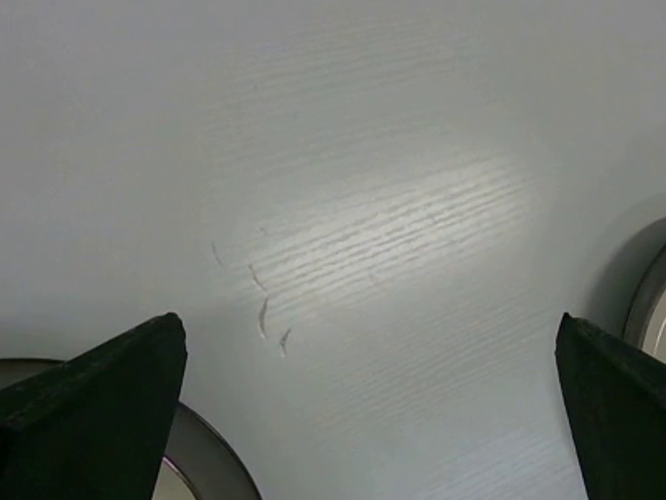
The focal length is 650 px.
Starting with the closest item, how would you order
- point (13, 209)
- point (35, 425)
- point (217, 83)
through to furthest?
point (35, 425) < point (13, 209) < point (217, 83)

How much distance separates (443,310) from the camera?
1.173 feet

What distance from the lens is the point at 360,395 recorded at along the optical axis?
13.48 inches

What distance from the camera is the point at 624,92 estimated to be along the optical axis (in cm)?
40.0

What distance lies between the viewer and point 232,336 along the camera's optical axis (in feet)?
1.07

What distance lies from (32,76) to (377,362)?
0.22 metres

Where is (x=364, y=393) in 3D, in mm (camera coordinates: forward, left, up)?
(343, -17, -77)

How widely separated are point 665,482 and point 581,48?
362 millimetres

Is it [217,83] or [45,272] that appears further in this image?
[217,83]

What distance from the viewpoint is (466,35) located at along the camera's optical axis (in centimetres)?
37.0

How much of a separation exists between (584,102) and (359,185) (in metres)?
0.16

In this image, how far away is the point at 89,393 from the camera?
0.11 meters

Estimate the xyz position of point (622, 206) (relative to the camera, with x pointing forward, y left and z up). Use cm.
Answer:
(39.5, -18.5, 2.8)

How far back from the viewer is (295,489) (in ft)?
1.09

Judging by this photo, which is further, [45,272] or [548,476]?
[548,476]

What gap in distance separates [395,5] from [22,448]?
0.32 m

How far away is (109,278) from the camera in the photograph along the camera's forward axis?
0.31 meters

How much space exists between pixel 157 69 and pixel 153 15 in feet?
0.09

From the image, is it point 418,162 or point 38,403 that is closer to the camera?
point 38,403

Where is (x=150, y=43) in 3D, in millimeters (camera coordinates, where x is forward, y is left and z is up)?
(322, 88, 100)

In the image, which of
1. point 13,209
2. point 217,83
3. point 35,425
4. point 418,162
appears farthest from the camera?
point 418,162

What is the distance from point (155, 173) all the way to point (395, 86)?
0.14 m

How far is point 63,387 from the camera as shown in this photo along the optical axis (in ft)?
0.34
